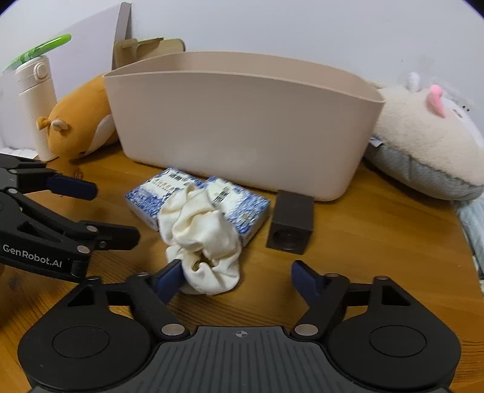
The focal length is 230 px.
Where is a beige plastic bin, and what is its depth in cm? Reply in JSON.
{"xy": [266, 121], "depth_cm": 16.4}
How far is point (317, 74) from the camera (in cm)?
27.7
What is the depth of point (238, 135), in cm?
18.1
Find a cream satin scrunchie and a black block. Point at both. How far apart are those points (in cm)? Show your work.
Cream satin scrunchie: at (194, 229), depth ≈ 12.9 cm
Black block: at (291, 225), depth ≈ 15.9 cm
Difference in the image plane ≈ 6.3 cm
Depth difference = 15.9 - 12.9 = 3.0 cm
Distance = sqrt(difference in the image plane^2 + depth difference^2) = sqrt(6.3^2 + 3.0^2) = 7.0 cm
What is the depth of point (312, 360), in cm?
4.5
